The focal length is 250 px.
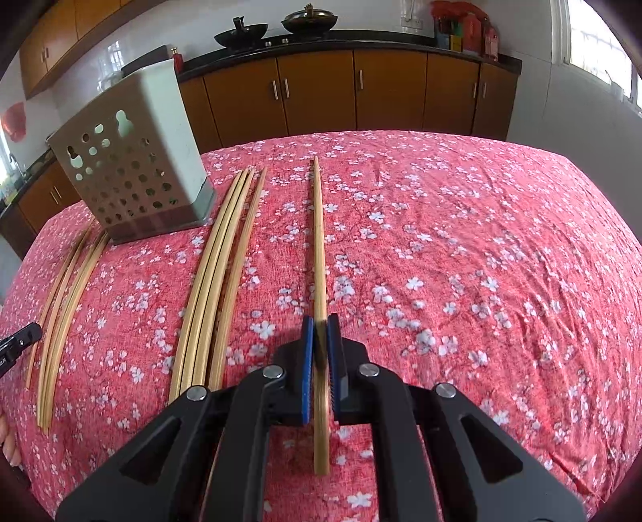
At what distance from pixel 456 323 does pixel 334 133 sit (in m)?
0.281

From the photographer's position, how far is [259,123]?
1.156m

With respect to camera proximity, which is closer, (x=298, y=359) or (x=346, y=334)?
(x=298, y=359)

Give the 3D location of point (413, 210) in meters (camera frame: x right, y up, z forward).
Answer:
(0.077, 0.041, 0.191)

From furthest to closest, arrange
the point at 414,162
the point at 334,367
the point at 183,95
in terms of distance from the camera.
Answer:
the point at 183,95 → the point at 414,162 → the point at 334,367

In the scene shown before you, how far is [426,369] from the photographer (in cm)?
11.0

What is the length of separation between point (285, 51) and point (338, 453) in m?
1.353

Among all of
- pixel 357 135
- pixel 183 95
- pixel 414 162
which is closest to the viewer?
pixel 414 162

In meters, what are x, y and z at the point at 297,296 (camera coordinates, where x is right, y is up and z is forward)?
(-0.013, -0.021, 0.146)

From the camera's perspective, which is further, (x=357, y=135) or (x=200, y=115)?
(x=200, y=115)

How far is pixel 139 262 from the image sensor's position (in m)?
0.178

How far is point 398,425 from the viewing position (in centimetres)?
4.9

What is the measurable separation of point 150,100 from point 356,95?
1283 mm

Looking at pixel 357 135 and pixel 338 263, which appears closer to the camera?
pixel 338 263

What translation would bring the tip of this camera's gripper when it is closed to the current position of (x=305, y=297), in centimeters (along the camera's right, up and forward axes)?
(-1.0, 1.5, 1.6)

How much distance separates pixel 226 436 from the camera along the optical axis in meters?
0.045

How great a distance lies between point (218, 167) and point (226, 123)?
1122 mm

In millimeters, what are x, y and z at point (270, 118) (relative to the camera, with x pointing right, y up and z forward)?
(-264, 758, 1143)

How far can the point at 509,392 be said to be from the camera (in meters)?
0.091

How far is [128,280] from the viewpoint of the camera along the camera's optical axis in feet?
0.542

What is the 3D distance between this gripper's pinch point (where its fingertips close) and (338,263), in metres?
0.048

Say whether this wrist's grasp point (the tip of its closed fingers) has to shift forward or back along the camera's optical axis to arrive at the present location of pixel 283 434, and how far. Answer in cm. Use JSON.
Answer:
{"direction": "back", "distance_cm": 3.3}

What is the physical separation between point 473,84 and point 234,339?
5.648 feet

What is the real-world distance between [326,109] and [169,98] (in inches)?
48.48

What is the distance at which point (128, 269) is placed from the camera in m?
0.173

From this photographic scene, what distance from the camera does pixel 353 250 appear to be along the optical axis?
166 mm

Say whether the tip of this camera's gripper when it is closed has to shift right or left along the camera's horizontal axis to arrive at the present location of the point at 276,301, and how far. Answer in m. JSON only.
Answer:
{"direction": "left", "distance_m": 0.027}
